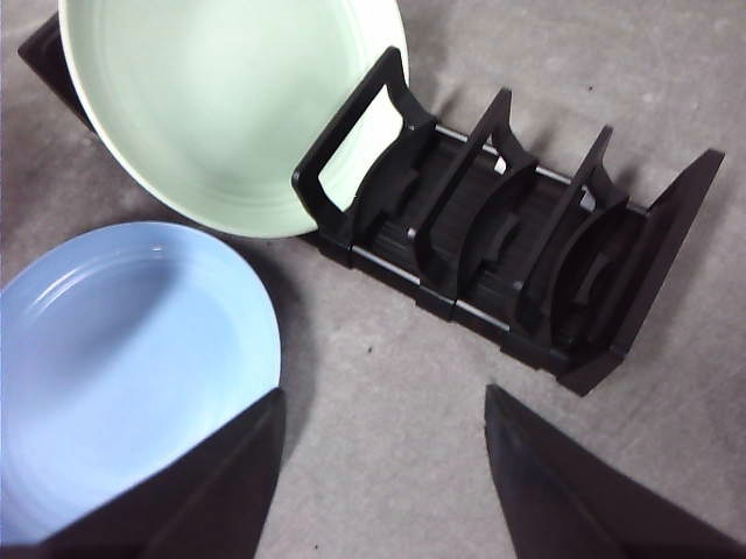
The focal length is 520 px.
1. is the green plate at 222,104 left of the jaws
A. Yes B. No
A
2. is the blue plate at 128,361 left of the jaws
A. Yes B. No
A
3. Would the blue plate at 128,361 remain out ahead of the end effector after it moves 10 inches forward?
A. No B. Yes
A
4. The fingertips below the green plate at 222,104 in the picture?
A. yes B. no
A
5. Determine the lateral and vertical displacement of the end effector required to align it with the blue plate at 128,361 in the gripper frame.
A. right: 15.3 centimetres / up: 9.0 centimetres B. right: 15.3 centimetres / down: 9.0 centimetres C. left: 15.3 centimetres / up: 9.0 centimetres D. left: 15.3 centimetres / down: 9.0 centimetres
D
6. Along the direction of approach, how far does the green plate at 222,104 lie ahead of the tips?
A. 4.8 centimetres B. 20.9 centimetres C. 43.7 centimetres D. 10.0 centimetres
B
